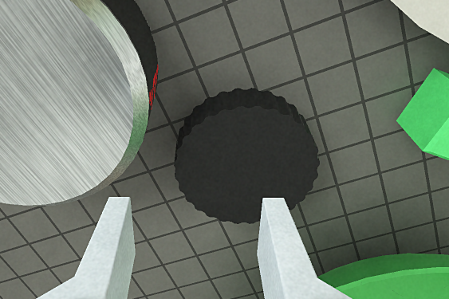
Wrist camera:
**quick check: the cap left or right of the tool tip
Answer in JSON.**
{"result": "right"}

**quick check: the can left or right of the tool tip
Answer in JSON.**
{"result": "left"}

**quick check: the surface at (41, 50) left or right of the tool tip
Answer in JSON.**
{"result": "left"}

